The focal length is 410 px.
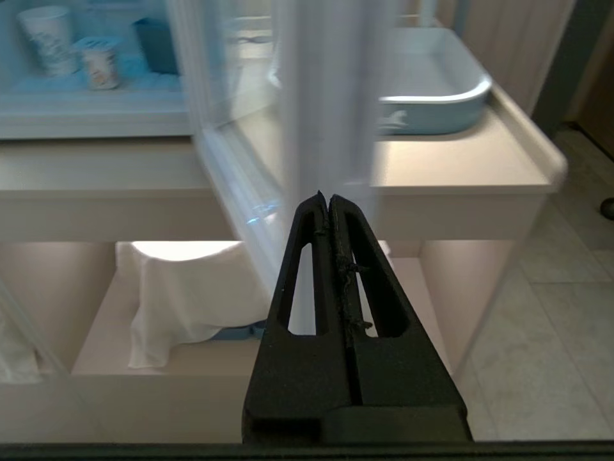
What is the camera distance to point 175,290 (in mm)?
815

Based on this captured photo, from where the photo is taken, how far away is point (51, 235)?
1.896 feet

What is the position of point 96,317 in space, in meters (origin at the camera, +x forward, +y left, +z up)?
(0.958, 0.494, -0.205)

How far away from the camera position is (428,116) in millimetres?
610

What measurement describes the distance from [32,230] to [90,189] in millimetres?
133

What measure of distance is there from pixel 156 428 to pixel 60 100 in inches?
32.07

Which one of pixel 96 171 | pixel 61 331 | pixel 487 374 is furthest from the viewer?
pixel 487 374

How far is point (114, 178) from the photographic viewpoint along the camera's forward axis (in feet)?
1.771

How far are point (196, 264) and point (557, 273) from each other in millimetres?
1417

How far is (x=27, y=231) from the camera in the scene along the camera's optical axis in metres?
0.575

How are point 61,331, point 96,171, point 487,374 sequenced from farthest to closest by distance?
point 487,374
point 61,331
point 96,171

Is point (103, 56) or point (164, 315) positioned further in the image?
point (164, 315)

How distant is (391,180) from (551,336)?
3.941 ft

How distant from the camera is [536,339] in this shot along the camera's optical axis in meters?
1.408

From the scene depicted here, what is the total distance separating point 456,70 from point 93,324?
36.64 inches

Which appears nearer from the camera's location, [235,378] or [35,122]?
[35,122]

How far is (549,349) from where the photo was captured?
4.539 ft

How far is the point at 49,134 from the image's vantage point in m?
0.588

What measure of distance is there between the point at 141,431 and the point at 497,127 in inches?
41.57

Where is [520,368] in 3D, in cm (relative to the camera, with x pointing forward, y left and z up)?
(133.8, -67.9, -43.8)

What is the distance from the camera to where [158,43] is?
62.7 cm

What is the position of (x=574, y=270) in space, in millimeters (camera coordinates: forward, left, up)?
(1605, -1012, -152)

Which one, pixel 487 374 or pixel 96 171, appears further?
pixel 487 374
